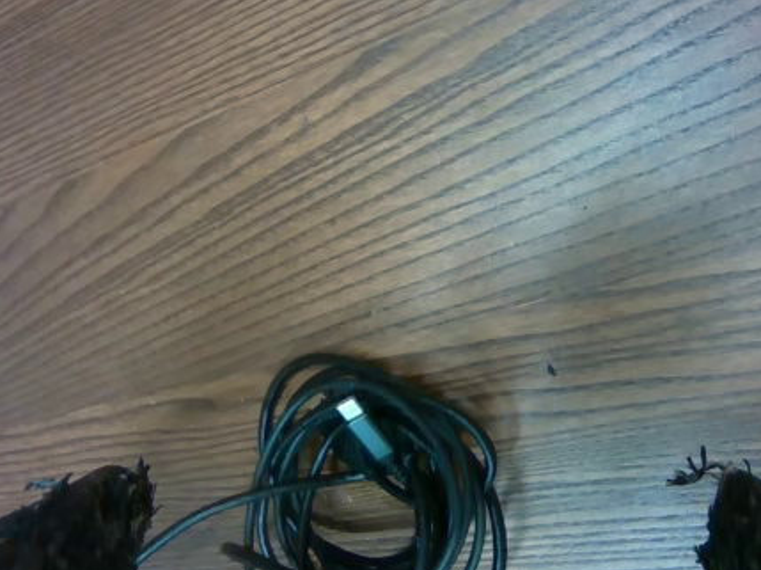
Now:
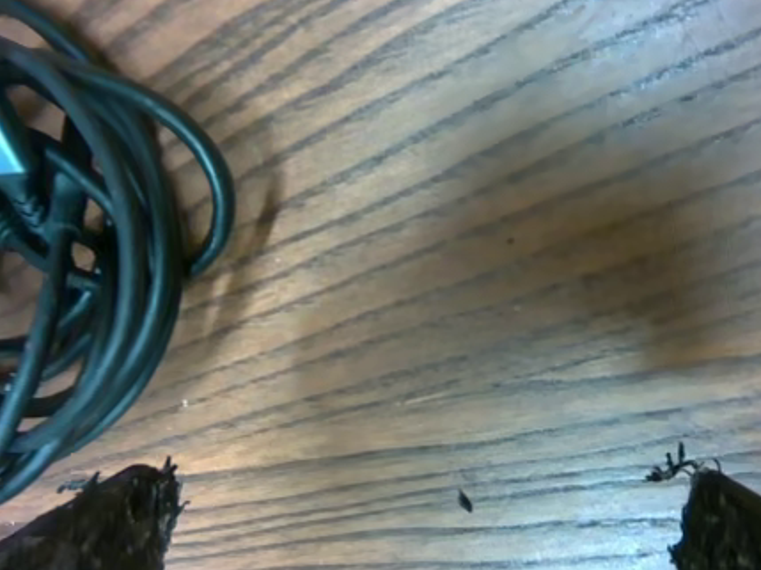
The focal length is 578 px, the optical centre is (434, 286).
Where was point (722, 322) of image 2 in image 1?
[706, 254]
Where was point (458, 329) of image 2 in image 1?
[552, 260]
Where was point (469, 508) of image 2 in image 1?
[553, 374]
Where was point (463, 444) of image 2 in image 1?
[551, 332]
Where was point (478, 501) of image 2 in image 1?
[558, 369]
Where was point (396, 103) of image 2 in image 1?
[522, 131]
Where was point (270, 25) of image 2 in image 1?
[452, 87]
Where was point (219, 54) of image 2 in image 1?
[420, 102]
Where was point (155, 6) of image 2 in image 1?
[384, 75]
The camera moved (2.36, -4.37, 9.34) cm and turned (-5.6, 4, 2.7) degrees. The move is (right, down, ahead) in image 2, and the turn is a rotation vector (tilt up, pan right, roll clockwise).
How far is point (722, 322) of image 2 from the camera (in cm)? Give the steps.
Same point in image 1: (706, 254)
Lens distortion: small
Corrected for the turn = (706, 254) rotated by (5.6, -4, -2.7) degrees = (658, 187)
Parallax in y = 187 − 322 = -135 px
Pixels from centre = 187 − 286 = -99 px
Depth = (focal length × move down − pixels from centre × move ahead) ÷ parallax = (578 × (-4.37) − (-99) × 9.34) ÷ (-135) = (-2525.86 − (-924.66)) ÷ (-135) = -1601.2 ÷ (-135) = 11.9 cm
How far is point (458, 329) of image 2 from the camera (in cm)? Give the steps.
Same point in image 1: (552, 260)
Lens distortion: small
Corrected for the turn = (552, 260) rotated by (5.6, -4, -2.7) degrees = (509, 199)
Parallax in y = 199 − 329 = -130 px
Pixels from centre = 199 − 286 = -87 px
Depth = (focal length × move down − pixels from centre × move ahead) ÷ parallax = (578 × (-4.37) − (-87) × 9.34) ÷ (-130) = (-2525.86 − (-812.58)) ÷ (-130) = -1713.28 ÷ (-130) = 13.2 cm
